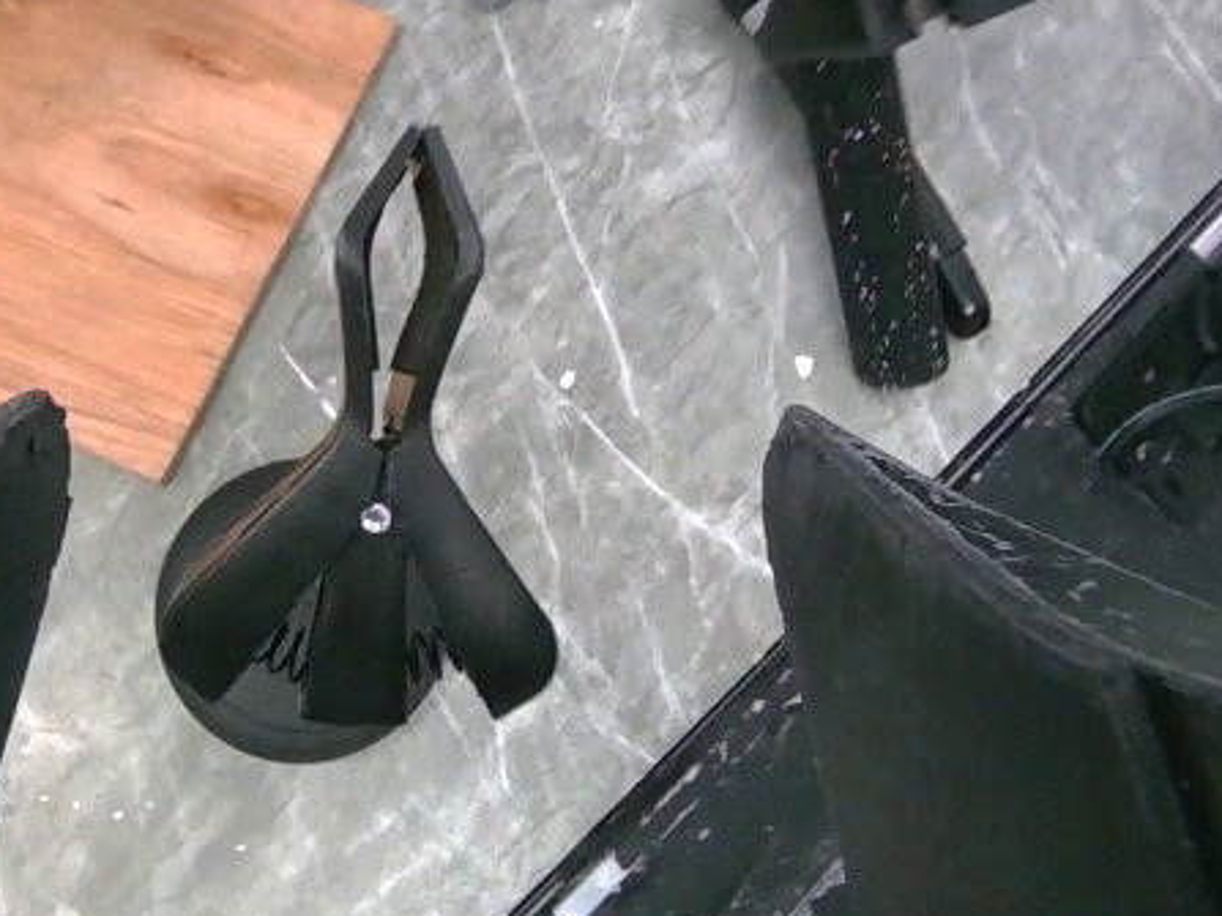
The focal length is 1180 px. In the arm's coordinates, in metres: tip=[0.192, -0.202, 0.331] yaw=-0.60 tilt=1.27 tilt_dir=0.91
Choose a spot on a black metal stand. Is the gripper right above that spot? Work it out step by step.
Black metal stand: at (343, 583)
Spot straight below the gripper: (408, 435)
Offset right in the picture: about -0.008 m
Offset up in the picture: about -0.019 m
Picture right, in the arm's axes = (cos(yaw), sin(yaw)) = (cos(-0.60), sin(-0.60)) = (0.825, -0.565)
Picture up, in the arm's axes = (-sin(yaw), cos(yaw)) = (0.565, 0.825)
Move = offset right * picture right + offset up * picture up = -0.008 * (0.825, -0.565) + (-0.019) * (0.565, 0.825) = (-0.017, -0.011) m
Goal = tip + move = (0.192, -0.202) + (-0.017, -0.011) = (0.175, -0.213) m
Distance to move = sqrt((-0.017)^2 + (-0.011)^2) = 0.02025 m
Lined up (within 0.02 m)? 0.02025 >= 0.02, so no
